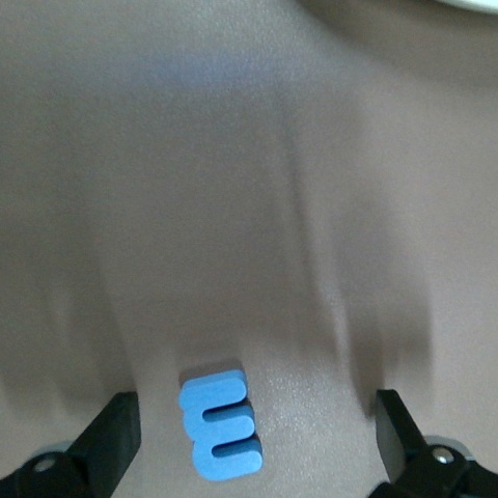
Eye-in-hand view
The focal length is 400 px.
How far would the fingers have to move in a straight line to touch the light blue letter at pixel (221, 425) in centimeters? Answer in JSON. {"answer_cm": 2.7}
